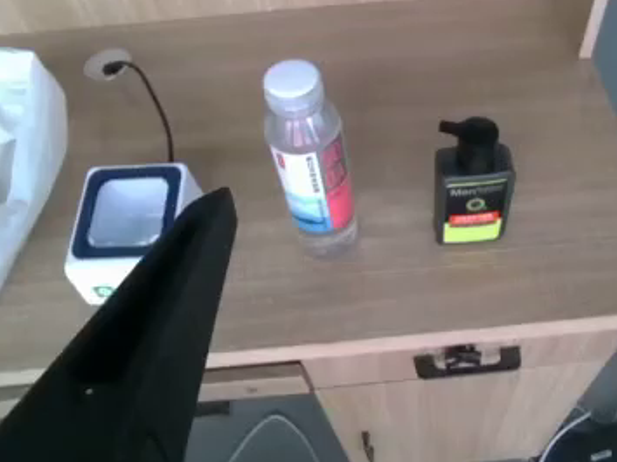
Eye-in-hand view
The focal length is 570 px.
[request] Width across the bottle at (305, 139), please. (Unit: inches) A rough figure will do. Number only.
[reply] 2
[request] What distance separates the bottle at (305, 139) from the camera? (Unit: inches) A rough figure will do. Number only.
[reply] 16
